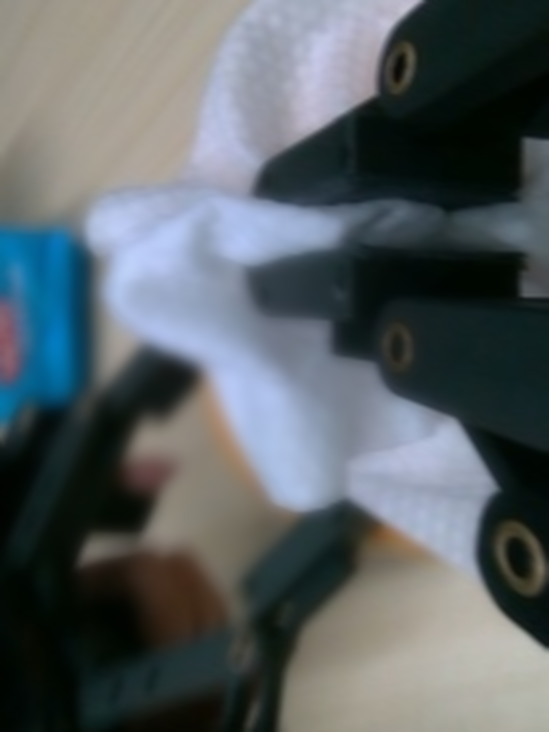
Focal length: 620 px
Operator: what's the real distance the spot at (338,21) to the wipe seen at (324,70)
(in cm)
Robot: 0.9 centimeters.
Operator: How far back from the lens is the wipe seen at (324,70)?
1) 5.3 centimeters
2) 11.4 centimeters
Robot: 2) 11.4 centimeters
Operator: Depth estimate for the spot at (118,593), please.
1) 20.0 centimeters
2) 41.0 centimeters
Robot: 1) 20.0 centimeters
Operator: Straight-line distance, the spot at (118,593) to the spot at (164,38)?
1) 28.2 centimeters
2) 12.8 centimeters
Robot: 1) 28.2 centimeters
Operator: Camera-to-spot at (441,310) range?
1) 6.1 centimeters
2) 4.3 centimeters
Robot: 1) 6.1 centimeters
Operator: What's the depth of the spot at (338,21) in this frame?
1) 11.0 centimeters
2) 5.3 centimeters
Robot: 1) 11.0 centimeters
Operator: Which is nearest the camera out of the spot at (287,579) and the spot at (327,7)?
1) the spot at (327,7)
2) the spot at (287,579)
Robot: 1) the spot at (327,7)
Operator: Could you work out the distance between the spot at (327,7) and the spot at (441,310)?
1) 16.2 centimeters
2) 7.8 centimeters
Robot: 2) 7.8 centimeters
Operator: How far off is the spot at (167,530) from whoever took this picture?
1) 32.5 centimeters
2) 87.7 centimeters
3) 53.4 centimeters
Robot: 1) 32.5 centimeters
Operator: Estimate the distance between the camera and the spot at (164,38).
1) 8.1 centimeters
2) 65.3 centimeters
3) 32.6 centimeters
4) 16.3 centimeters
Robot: 3) 32.6 centimeters
